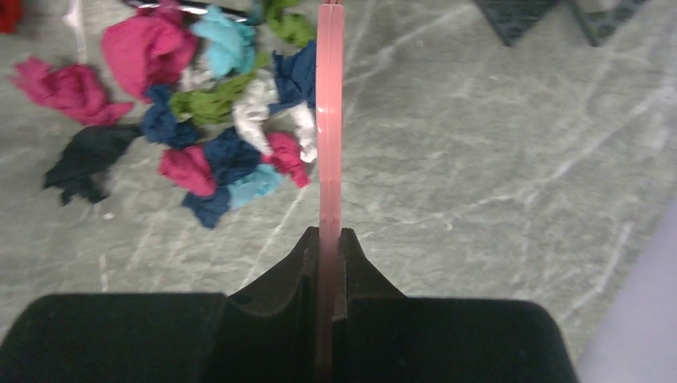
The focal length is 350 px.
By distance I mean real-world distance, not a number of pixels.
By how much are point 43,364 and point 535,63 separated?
1.195 ft

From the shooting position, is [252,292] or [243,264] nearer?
[252,292]

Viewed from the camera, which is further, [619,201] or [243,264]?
[619,201]

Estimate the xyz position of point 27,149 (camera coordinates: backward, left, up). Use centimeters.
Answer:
(-28.1, 26.0, 3.3)

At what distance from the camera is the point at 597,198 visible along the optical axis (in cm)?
37.7

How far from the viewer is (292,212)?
1.101 ft

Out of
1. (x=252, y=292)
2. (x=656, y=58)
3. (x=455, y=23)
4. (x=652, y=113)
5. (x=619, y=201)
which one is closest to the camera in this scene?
(x=252, y=292)

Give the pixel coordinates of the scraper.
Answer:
[329,120]

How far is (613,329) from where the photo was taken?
467 mm

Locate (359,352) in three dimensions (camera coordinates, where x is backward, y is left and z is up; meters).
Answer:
(-0.031, -0.001, -0.015)

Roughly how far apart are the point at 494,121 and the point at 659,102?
173 millimetres

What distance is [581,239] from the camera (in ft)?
1.307

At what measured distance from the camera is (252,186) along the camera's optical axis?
298 millimetres

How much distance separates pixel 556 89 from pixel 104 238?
44.4 cm

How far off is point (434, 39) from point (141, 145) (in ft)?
0.862

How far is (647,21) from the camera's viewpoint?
1.006 feet

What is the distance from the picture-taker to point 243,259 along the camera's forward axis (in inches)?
13.75

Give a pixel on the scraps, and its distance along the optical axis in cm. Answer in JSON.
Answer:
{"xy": [215, 127], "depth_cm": 29.3}

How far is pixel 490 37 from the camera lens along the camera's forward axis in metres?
0.294
